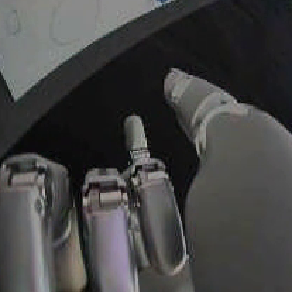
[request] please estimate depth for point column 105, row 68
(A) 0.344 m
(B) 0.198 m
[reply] A
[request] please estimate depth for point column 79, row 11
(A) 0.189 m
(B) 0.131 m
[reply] A
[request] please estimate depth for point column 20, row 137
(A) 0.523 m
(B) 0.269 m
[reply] B
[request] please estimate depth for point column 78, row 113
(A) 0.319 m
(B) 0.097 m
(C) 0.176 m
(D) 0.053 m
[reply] A
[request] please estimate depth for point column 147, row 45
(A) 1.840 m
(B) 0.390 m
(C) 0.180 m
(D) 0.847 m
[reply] B
